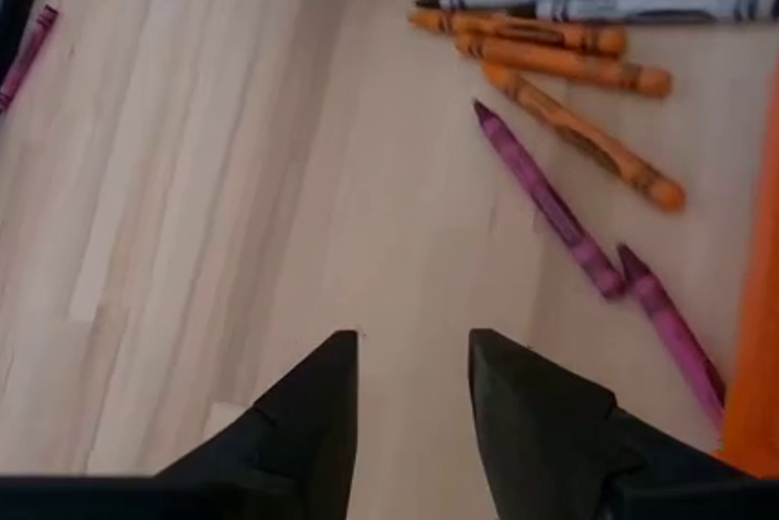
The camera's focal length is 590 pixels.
Tell me, which is closer to the gripper's fingertips: the pink-purple crayon at (x=588, y=252) or the orange-brown crayon at (x=595, y=41)? the pink-purple crayon
From the camera's perspective, does the hand sit right or left of the brown crayon at (x=615, y=159)? left
Assuming the pink-purple crayon at (x=588, y=252) stays put, should the brown crayon at (x=615, y=159) be carried down or up in the picture to reach it? down
